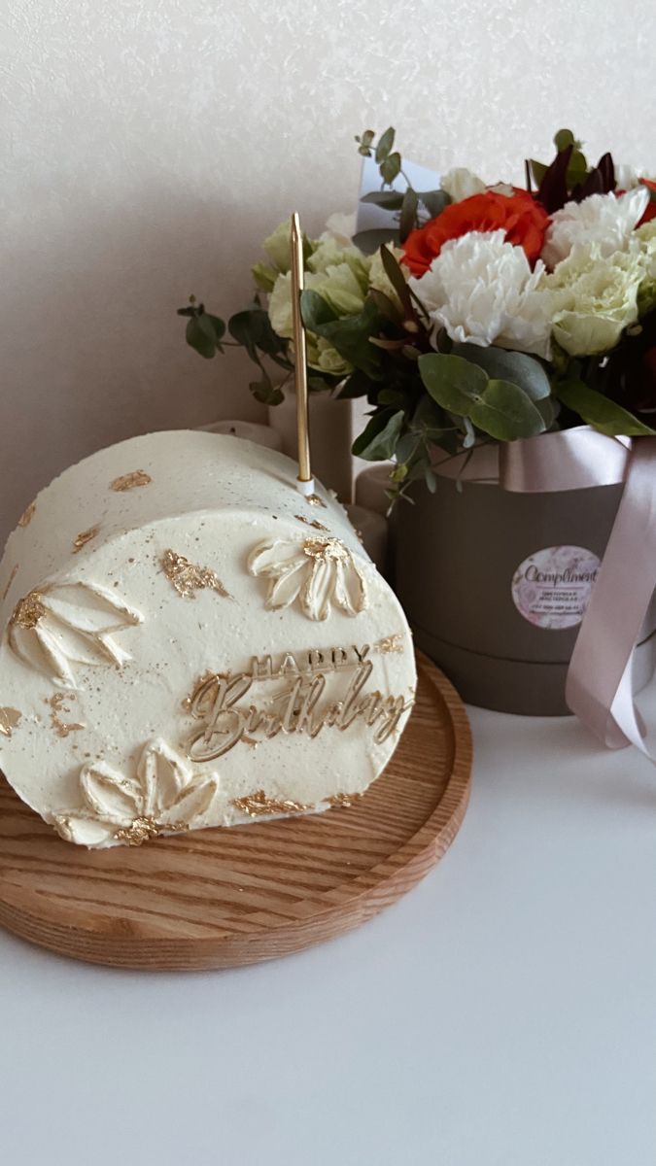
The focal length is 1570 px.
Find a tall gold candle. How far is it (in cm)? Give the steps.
Position in the image: (300, 356)
Edge pixels: (295, 214), (307, 494)
Apparent size = sqrt((307 - 295)**2 + (494 - 214)**2) = 280 px
True size ~ 13.3 cm
Distance from the camera = focal length * true size / apparent size = 1570 * 13.3 / 280 = 74.6 cm
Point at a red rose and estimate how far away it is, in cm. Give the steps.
Position in the image: (480, 218)
Edge pixels: (404, 244), (544, 210)
Apparent size = sqrt((544 - 404)**2 + (244 - 210)**2) = 144 px
True size ~ 7.0 cm
Distance from the camera = focal length * true size / apparent size = 1570 * 7.0 / 144 = 76.3 cm
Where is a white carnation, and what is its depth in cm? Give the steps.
Position in the image: (487, 293)
Edge pixels: (434, 258), (549, 334)
Apparent size = sqrt((549 - 434)**2 + (334 - 258)**2) = 138 px
True size ~ 6.4 cm
Distance from the camera = focal length * true size / apparent size = 1570 * 6.4 / 138 = 72.8 cm
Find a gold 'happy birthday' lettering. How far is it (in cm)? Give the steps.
Position in the image: (290, 702)
Edge pixels: (191, 713), (411, 702)
Apparent size = sqrt((411 - 191)**2 + (713 - 702)**2) = 220 px
True size ~ 10.6 cm
Distance from the camera = focal length * true size / apparent size = 1570 * 10.6 / 220 = 75.6 cm
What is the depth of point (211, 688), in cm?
74.8
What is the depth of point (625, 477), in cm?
78.8
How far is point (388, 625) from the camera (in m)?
0.757
